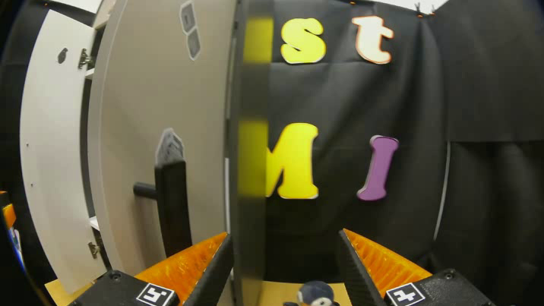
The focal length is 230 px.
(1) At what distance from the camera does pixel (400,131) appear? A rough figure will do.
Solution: 28 inches.
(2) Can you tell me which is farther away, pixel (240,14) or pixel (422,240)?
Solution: Pixel (422,240).
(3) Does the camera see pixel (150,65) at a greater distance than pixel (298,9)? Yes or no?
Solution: No.
